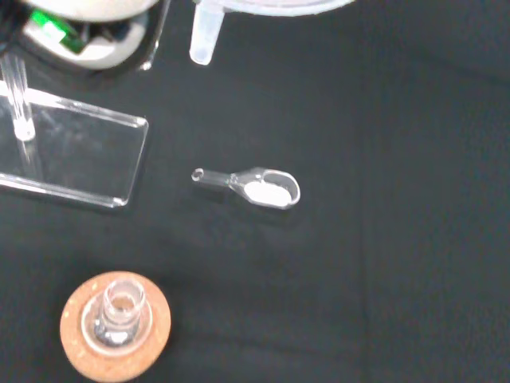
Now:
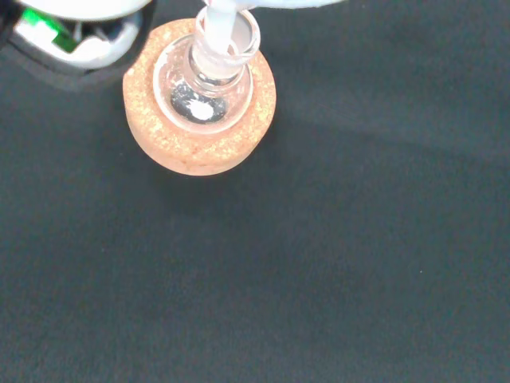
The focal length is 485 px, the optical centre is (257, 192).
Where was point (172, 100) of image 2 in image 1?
[94, 332]
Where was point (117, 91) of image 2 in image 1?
[57, 320]
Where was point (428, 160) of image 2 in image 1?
[289, 358]
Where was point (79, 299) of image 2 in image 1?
out of view
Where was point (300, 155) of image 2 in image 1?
[192, 360]
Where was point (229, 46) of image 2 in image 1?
[129, 307]
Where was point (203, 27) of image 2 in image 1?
[111, 301]
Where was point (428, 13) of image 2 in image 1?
[288, 245]
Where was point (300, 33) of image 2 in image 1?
[196, 266]
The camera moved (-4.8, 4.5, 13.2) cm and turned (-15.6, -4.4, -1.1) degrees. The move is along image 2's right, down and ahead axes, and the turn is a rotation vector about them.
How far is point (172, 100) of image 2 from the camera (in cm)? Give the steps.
Same point in image 1: (94, 332)
Lens distortion: small
Without the rotation = (94, 332) rotated by (15.6, 4.4, 1.1) degrees = (139, 192)
Disparity in y = 192 - 100 = 92 px
Pixels from centre = 192 - 192 = 0 px
Depth = (focal length * move down - pixels from centre * move ahead) / disparity = (485 * 4.5 - 0 * 13.2) / 92 = (2182.5 - 0) / 92 = 2182.5 / 92 = 23.7 cm
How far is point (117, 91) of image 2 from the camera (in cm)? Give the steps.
Same point in image 1: (57, 320)
Lens distortion: small
Without the rotation = (57, 320) rotated by (15.6, 4.4, 1.1) degrees = (104, 180)
Disparity in y = 180 - 91 = 89 px
Pixels from centre = 180 - 192 = -12 px
Depth = (focal length * move down - pixels from centre * move ahead) / disparity = (485 * 4.5 - (-12) * 13.2) / 89 = (2182.5 - (-158.4)) / 89 = 2340.9 / 89 = 26.3 cm
